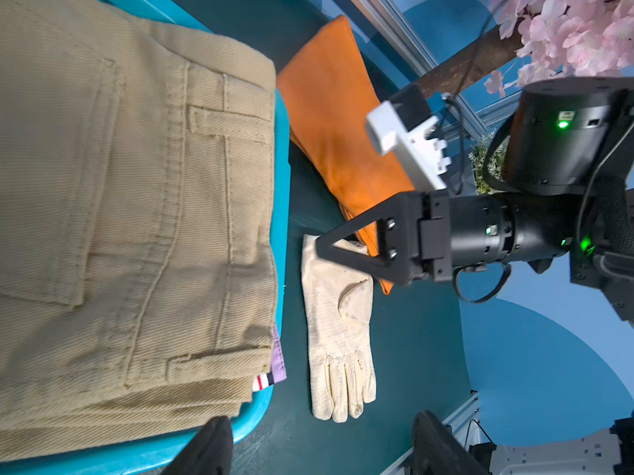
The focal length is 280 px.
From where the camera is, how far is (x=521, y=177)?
0.183 meters

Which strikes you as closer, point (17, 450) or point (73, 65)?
point (17, 450)

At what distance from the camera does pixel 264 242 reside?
0.207m

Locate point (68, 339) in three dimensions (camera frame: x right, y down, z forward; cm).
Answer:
(-11.6, 4.5, 13.2)

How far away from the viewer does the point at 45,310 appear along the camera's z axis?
13.4 centimetres

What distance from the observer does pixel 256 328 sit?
17.1cm

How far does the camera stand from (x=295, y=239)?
358 mm

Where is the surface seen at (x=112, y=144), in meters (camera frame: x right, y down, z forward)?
(-0.118, -0.050, 0.165)

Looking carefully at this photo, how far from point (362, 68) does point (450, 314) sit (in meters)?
0.552

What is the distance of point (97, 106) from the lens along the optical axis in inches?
6.36

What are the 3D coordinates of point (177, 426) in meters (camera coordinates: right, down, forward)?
(-0.078, 0.100, 0.155)

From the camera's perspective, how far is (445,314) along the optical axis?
2.133 ft

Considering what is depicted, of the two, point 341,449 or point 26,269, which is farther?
point 341,449

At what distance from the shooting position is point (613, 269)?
0.160 meters

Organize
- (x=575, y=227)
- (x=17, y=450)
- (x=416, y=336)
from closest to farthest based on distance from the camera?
(x=17, y=450), (x=575, y=227), (x=416, y=336)

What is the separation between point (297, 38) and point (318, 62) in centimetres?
5.8

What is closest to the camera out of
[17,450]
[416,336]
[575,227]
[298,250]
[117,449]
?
[17,450]

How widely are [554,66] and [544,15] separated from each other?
0.201 feet

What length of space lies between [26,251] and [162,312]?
0.209 ft

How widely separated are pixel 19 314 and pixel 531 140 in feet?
0.948

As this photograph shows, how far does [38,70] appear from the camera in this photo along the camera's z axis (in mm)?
147

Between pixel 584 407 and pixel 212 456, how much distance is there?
2.874 ft

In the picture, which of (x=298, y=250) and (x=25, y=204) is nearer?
(x=25, y=204)
